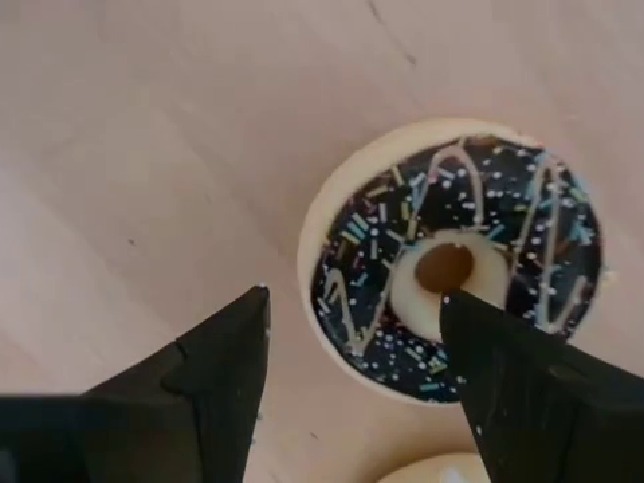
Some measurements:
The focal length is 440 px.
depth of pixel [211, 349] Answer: 7.0 centimetres
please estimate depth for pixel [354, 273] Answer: 11.1 centimetres
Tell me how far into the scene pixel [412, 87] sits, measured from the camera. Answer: 12.6 centimetres
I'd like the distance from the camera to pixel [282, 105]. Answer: 12.8 centimetres
